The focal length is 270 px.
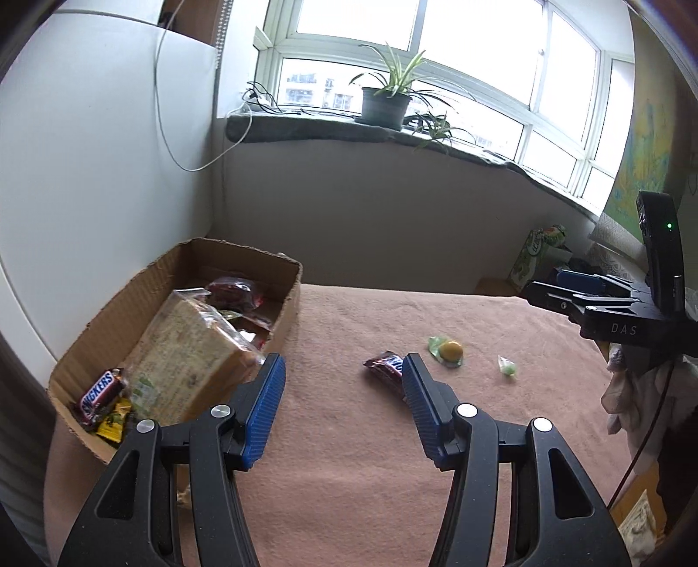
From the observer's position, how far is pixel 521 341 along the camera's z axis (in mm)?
335

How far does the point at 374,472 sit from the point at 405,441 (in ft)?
0.14

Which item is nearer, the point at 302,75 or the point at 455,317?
the point at 455,317

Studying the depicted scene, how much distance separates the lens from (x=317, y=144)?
0.61m

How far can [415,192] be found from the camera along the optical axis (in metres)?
0.72

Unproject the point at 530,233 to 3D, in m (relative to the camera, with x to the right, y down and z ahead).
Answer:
(0.719, -0.220, 0.839)

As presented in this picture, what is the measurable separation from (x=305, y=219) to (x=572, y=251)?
1.16 meters

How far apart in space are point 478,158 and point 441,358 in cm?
66.4

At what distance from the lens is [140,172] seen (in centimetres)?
30.2

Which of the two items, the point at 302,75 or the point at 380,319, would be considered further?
the point at 302,75

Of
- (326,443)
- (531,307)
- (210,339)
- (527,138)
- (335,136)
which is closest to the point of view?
(210,339)

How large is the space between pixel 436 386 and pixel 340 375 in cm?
17.8

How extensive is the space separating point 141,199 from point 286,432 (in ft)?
1.33

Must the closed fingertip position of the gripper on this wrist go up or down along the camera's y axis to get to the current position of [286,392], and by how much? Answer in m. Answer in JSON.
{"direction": "down", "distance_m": 0.061}

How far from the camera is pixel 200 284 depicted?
31.6 centimetres

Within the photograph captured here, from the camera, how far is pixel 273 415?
97 millimetres

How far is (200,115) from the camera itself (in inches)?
17.93

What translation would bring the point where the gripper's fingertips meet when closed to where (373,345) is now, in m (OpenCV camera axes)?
(0.033, 0.027, 0.165)

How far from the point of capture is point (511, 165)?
680mm

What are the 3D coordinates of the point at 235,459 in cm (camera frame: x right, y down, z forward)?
(-3.2, 4.9, 6.2)

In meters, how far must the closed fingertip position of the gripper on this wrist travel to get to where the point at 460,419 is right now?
0.07

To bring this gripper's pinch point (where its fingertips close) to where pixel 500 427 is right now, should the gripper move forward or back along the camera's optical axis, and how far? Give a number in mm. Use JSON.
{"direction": "back", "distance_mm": 62}

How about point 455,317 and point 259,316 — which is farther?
point 455,317

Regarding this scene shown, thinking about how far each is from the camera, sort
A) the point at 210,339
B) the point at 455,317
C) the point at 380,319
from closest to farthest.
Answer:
the point at 210,339 < the point at 380,319 < the point at 455,317

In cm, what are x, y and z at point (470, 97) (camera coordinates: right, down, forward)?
(73.2, -111.4, 112.8)

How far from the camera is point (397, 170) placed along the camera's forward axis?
2.205 feet

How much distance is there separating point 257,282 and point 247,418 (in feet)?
0.84
